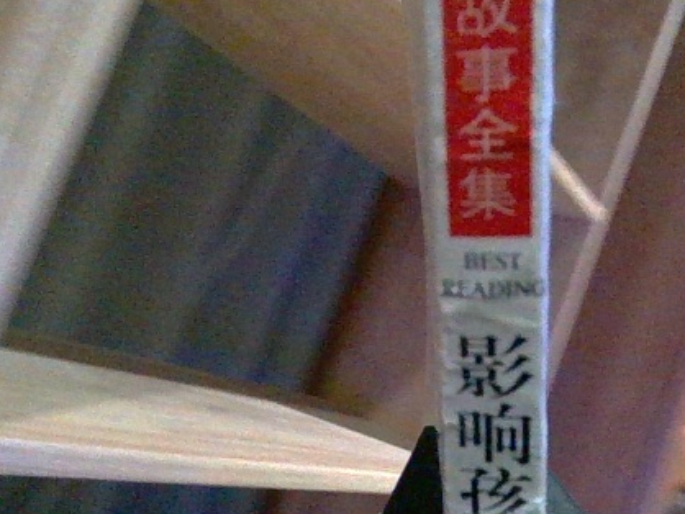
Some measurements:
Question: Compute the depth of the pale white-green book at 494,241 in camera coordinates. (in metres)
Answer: ~0.059m

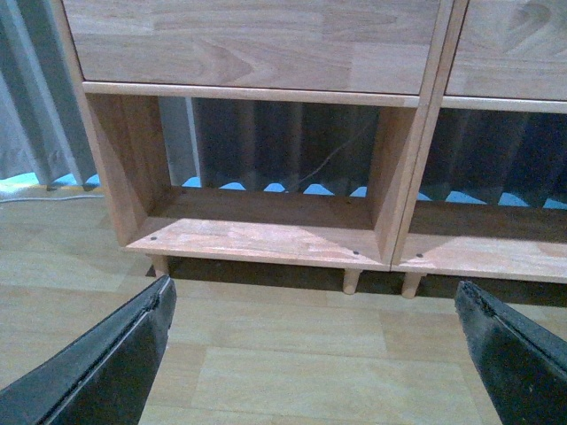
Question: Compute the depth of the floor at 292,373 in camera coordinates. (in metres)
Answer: ~0.656m

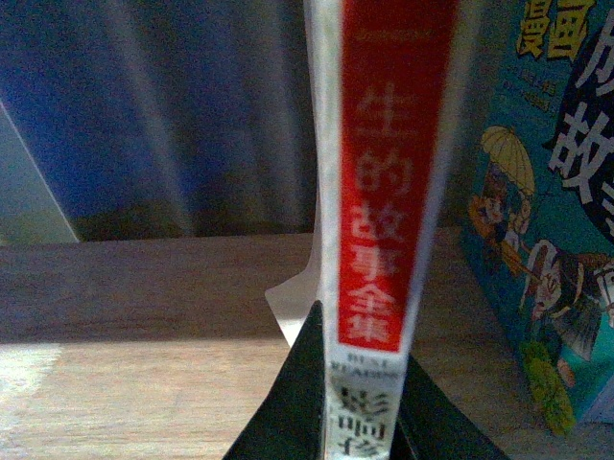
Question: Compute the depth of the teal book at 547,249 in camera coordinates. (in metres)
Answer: ~0.205m

